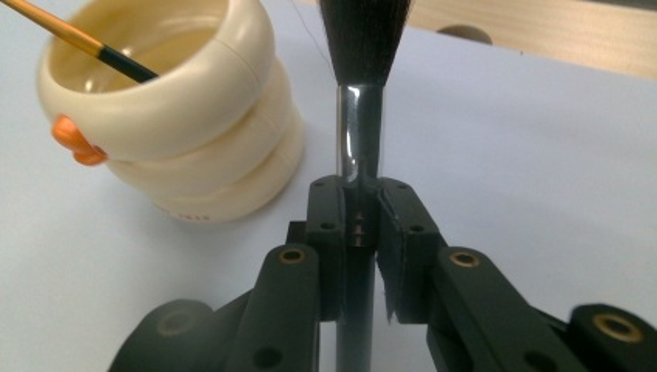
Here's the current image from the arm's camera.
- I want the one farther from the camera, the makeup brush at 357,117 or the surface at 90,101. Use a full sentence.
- Of the makeup brush at 357,117 and the surface at 90,101, the more distant from the viewpoint is the surface at 90,101.
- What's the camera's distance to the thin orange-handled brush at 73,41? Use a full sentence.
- Measured from the camera, the thin orange-handled brush at 73,41 is 5.6 in away.
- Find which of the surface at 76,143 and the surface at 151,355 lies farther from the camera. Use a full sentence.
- Depth comparison of the surface at 76,143 and the surface at 151,355: the farther is the surface at 76,143.
